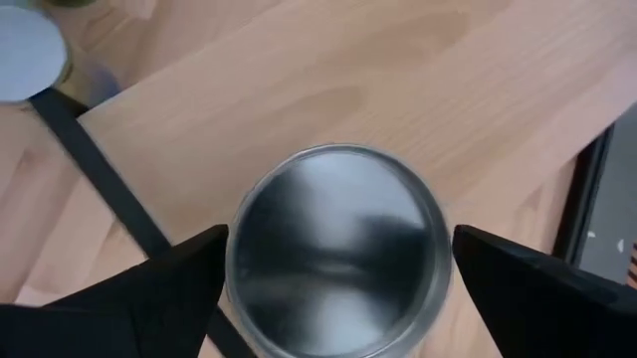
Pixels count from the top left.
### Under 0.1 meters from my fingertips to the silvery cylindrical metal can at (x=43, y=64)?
No.

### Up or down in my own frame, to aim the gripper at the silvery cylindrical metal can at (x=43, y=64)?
Up.

